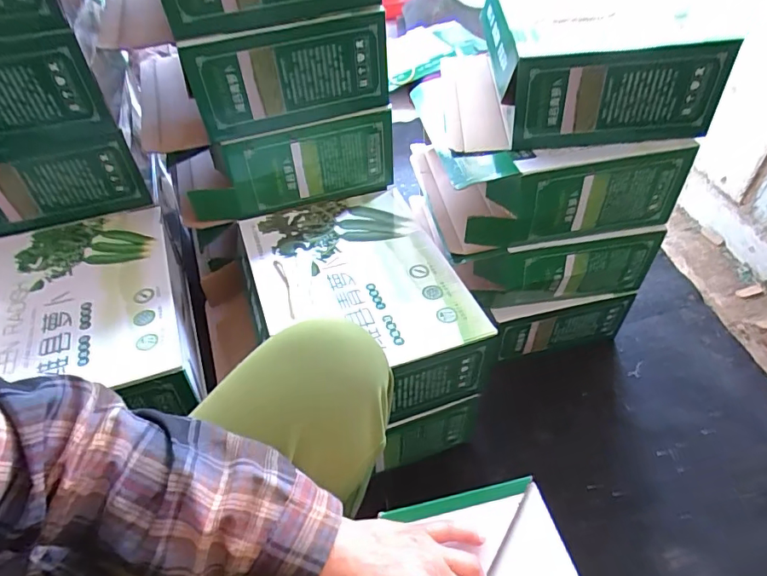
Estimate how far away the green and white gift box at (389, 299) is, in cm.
74.1
